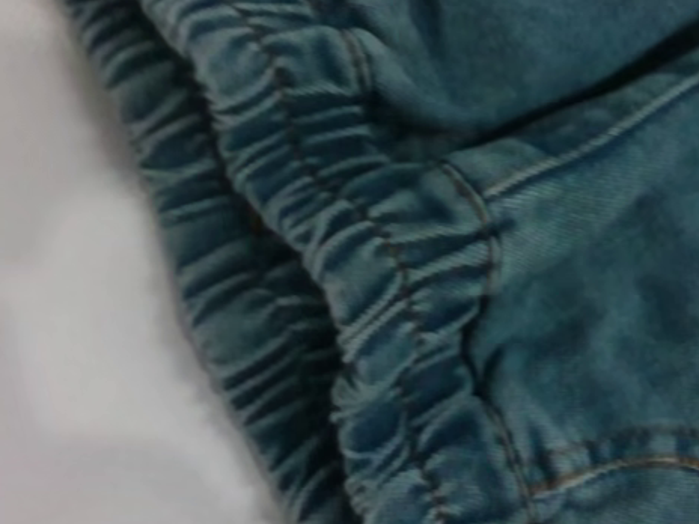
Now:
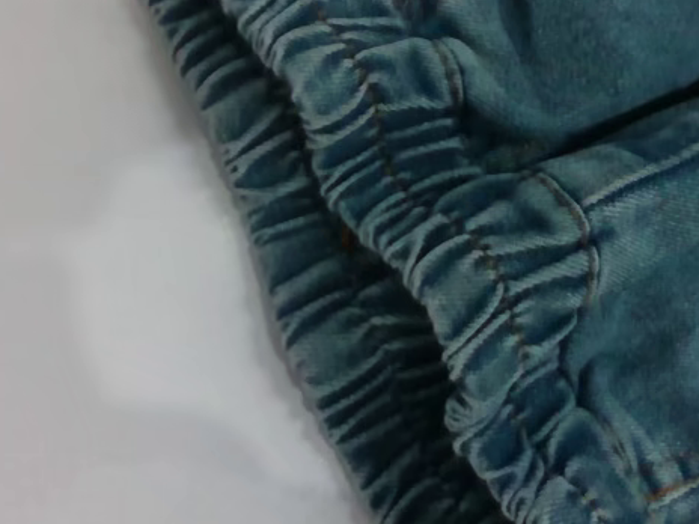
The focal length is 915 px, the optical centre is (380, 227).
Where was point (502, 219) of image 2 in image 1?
[405, 207]
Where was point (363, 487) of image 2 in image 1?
[271, 468]
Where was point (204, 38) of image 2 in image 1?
[110, 20]
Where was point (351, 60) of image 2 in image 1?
[258, 44]
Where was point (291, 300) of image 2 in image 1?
[197, 280]
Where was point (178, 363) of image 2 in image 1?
[77, 344]
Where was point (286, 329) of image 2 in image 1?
[192, 309]
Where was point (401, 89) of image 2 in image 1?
[308, 74]
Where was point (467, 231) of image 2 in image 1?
[370, 217]
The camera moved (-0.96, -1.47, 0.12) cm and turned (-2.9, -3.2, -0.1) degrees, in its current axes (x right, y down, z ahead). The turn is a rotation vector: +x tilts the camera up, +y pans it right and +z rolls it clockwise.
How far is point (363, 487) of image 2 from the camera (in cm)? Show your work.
Same point in image 1: (271, 468)
Lens distortion: small
With the camera's turn undone = (271, 468) rotated by (2.9, 3.2, 0.1) degrees = (323, 418)
Disparity in y = 418 - 487 = -69 px
Pixels from centre = 418 - 227 = 191 px
Depth = (focal length * move down - pixels from centre * move ahead) / disparity = (915 * (-1.47) - 191 * 0.12) / (-69) = (-1345.05 - 22.92) / (-69) = -1367.97 / (-69) = 19.8 cm
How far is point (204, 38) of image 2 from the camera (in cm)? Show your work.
Same point in image 1: (110, 20)
Lens distortion: small
With the camera's turn undone = (110, 20) rotated by (2.9, 3.2, 0.1) degrees = (162, -26)
Disparity in y = -26 - 38 = -64 px
Pixels from centre = -26 - 227 = -253 px
Depth = (focal length * move down - pixels from centre * move ahead) / disparity = (915 * (-1.47) - (-253) * 0.12) / (-64) = (-1345.05 - (-30.36)) / (-64) = -1314.69 / (-64) = 20.5 cm
